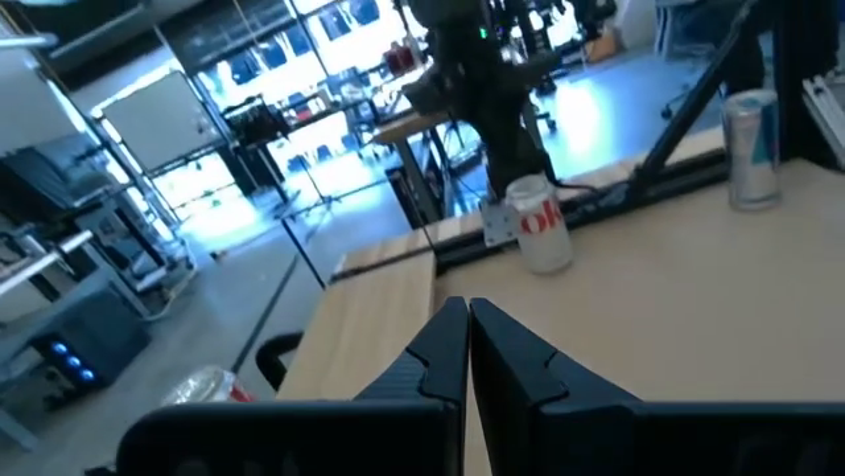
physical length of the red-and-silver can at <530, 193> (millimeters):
131
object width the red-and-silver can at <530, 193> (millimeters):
61
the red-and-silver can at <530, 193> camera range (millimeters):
545
